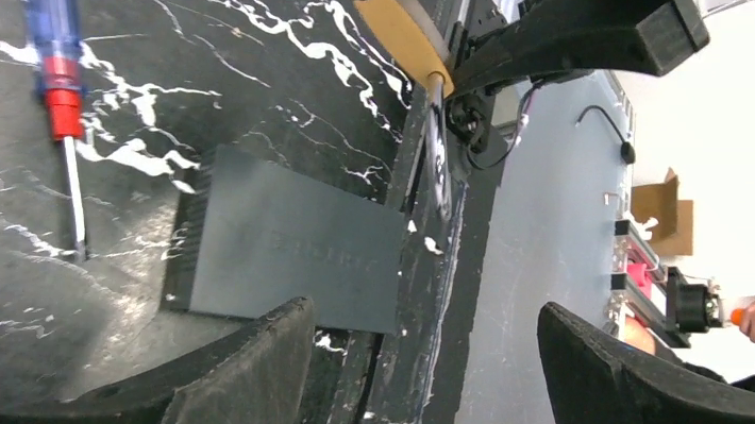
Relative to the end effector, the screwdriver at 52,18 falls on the left.
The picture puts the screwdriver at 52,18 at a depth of 22.0 centimetres.
